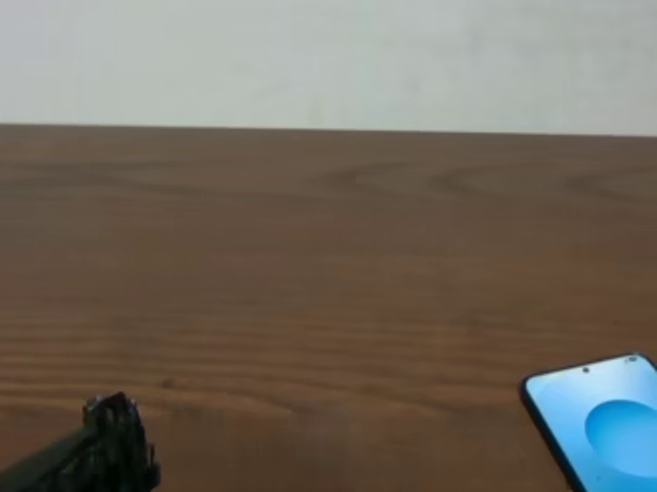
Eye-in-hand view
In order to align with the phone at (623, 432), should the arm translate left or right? right
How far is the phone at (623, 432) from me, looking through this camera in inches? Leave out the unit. 12.1
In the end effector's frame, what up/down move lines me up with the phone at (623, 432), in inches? down: 6.0
